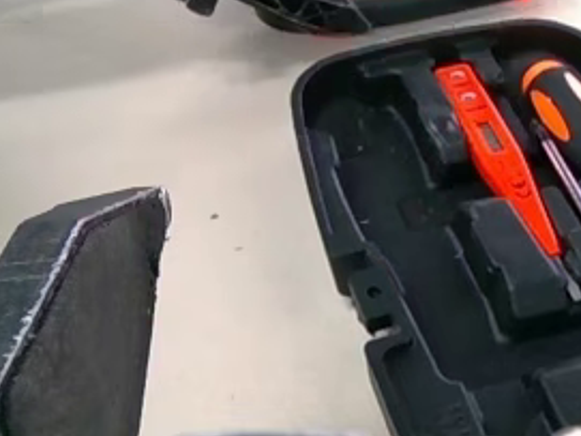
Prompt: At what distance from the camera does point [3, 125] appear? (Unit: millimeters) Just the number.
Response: 365

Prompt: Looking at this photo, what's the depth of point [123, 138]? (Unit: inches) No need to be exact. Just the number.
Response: 14

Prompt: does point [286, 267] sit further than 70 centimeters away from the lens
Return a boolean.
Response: False

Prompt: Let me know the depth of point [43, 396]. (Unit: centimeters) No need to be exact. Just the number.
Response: 7

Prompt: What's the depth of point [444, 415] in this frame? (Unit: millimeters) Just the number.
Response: 243

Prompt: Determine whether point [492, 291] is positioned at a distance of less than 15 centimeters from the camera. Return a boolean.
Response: False

